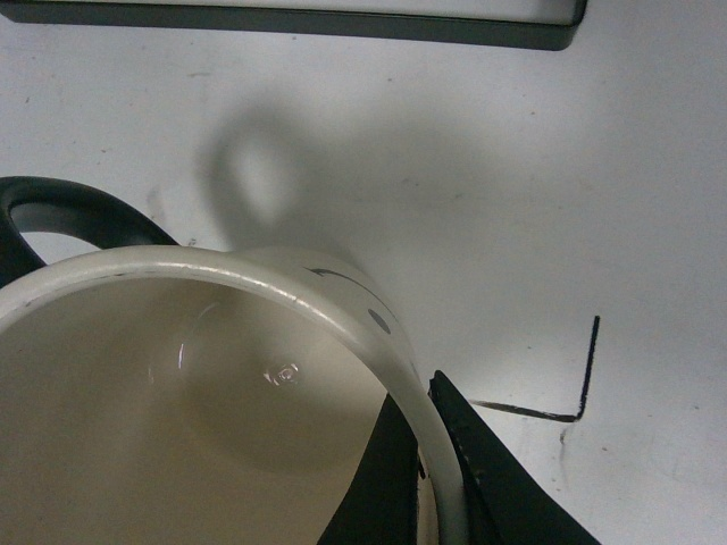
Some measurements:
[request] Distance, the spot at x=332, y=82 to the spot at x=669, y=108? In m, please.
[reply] Approximately 0.115 metres.
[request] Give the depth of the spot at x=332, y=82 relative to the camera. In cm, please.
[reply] Somewhere near 16.7 centimetres.
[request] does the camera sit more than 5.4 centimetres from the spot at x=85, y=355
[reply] yes
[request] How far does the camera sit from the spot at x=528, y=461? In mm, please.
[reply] Depth: 153 millimetres.
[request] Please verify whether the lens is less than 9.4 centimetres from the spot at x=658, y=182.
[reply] no
